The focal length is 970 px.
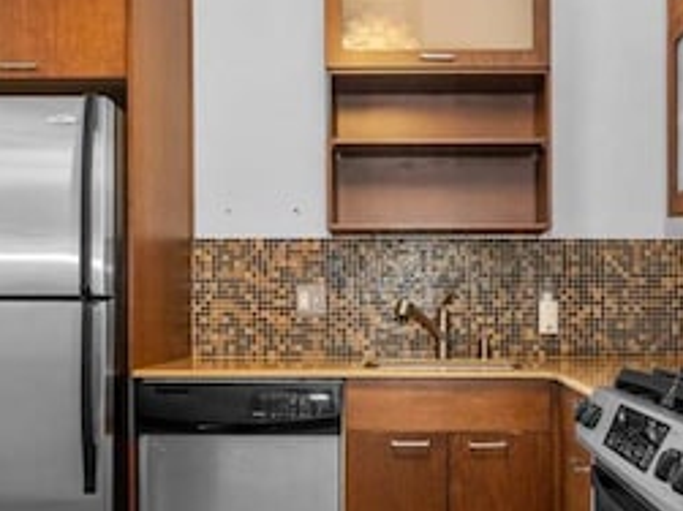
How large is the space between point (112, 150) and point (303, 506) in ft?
3.98

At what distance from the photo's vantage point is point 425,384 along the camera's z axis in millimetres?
2963

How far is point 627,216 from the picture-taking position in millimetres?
3603

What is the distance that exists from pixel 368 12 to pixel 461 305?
1102mm

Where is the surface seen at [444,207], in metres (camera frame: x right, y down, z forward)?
(0.39, -0.17, 3.59)

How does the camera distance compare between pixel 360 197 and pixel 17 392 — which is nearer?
pixel 17 392

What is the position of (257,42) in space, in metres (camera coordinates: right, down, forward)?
(-0.31, -0.80, 3.74)

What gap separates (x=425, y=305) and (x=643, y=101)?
114 centimetres

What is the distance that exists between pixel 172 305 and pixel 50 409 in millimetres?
739

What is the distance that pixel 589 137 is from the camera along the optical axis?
12.0 feet

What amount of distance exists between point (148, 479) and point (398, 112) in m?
1.58

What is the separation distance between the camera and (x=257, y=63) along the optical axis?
3.73m

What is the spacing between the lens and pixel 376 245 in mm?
3623

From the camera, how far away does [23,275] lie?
9.21ft

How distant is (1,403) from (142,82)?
106 cm

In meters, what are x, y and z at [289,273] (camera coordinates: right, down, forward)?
(-0.19, 0.07, 3.66)

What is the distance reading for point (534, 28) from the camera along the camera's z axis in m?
3.27

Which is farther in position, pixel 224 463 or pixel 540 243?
pixel 540 243

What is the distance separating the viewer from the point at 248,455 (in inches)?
117

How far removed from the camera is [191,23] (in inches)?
147
